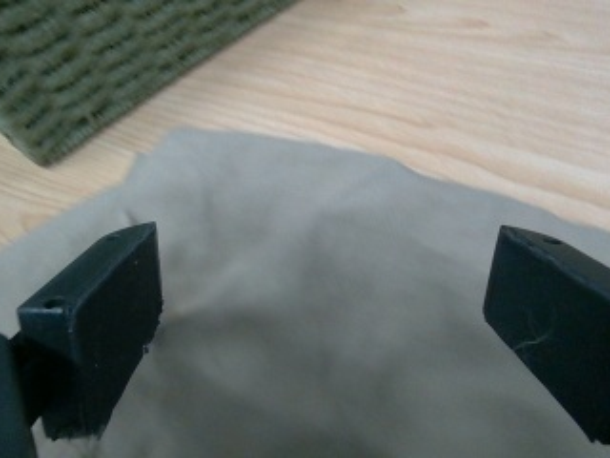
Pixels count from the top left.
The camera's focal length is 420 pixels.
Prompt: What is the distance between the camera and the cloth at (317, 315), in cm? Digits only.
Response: 15.0

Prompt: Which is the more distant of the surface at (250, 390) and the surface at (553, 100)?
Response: surface at (553, 100)

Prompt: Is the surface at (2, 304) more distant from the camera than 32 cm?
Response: No

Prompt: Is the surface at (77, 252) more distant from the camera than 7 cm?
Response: Yes

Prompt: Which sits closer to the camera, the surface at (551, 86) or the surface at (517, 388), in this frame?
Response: surface at (517, 388)

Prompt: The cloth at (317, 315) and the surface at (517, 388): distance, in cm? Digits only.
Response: 6.6

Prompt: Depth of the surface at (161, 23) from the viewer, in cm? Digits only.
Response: 20.5

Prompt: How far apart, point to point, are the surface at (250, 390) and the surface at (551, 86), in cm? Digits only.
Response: 19.7

